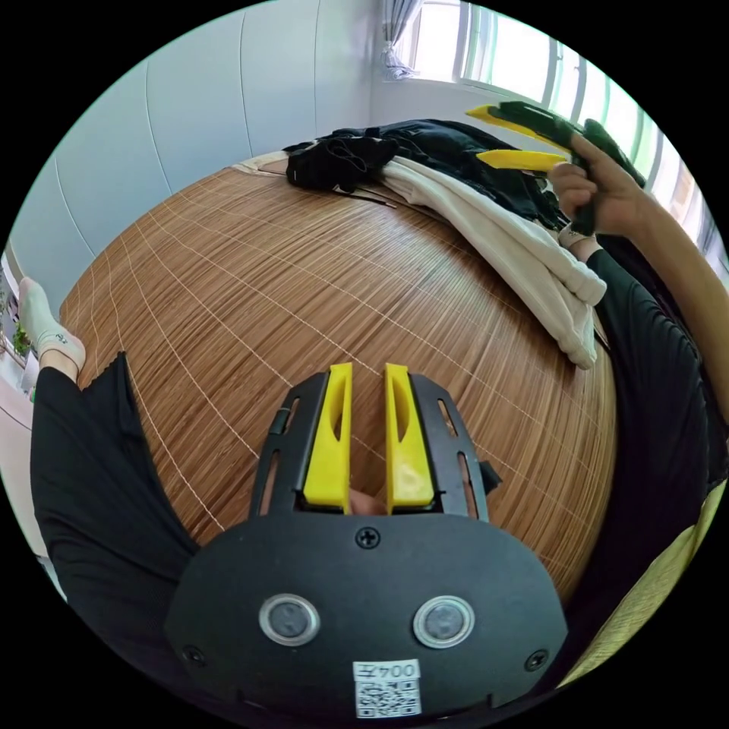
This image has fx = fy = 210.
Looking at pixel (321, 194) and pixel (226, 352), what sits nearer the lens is pixel (226, 352).
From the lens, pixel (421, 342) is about 202 millimetres away.
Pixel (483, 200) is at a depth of 240 millimetres.
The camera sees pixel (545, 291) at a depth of 205 millimetres.
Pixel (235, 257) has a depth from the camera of 243 millimetres.
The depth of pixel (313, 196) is 324 millimetres.
